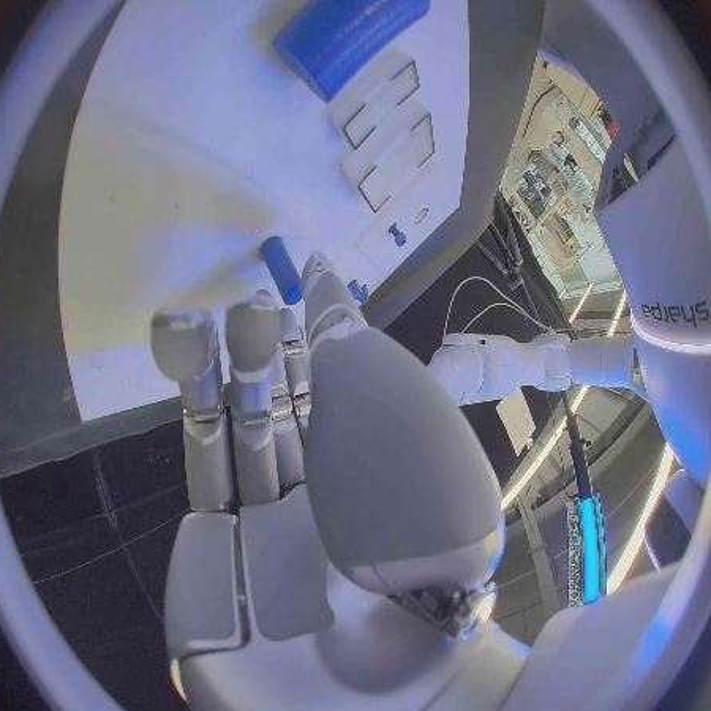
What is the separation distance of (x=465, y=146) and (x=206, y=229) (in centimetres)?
26.4

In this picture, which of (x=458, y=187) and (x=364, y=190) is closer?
(x=364, y=190)

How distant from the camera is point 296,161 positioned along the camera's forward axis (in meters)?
0.104

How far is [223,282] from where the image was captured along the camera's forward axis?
13.4 centimetres

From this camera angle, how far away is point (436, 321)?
2.493 ft

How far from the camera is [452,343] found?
37.1 centimetres

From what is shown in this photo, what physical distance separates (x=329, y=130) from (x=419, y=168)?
8.4 centimetres

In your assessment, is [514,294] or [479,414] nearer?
[514,294]

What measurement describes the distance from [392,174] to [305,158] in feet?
0.220

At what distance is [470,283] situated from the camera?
728 millimetres

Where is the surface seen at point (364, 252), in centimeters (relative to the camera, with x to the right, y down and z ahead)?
(1.0, -9.7, 23.9)

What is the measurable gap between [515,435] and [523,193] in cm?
324.6

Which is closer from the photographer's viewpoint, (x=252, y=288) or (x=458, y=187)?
(x=252, y=288)

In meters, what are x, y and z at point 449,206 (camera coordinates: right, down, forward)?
(0.148, -0.186, 0.285)

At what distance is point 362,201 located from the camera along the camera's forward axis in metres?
0.167

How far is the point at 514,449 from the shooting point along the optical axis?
3.235ft

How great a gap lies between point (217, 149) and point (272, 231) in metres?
0.064

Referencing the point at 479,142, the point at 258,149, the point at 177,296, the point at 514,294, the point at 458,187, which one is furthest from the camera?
the point at 514,294

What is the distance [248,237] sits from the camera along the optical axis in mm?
122

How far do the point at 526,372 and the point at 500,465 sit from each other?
34.86 inches

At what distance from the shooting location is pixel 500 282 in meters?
0.675

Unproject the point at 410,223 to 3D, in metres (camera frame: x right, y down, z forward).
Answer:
(0.070, -0.135, 0.248)

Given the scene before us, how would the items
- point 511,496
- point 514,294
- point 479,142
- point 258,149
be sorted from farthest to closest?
1. point 511,496
2. point 514,294
3. point 479,142
4. point 258,149
